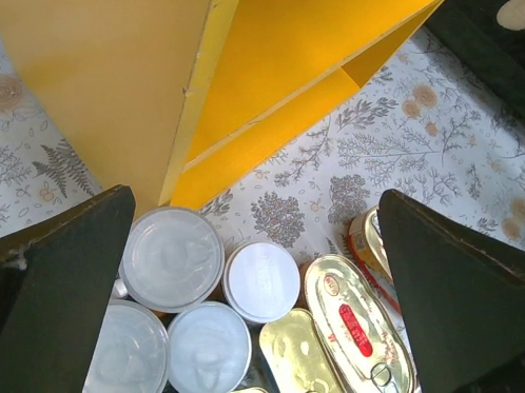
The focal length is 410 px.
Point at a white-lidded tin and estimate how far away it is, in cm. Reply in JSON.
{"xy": [172, 261], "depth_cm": 26.1}
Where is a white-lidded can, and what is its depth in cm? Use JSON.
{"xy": [261, 277], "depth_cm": 33.8}
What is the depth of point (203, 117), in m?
0.25
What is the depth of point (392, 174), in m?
0.52
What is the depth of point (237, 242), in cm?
42.1
